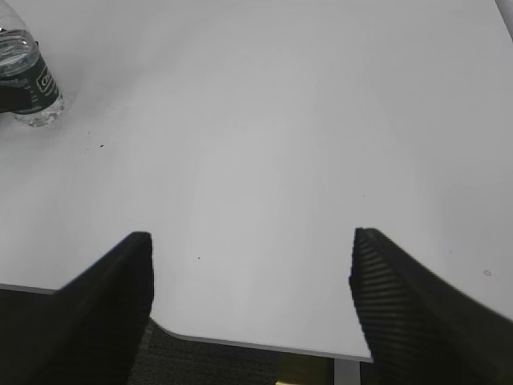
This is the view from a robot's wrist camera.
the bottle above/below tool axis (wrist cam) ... 8 millimetres up
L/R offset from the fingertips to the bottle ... 221 millimetres left
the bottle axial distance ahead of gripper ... 307 millimetres
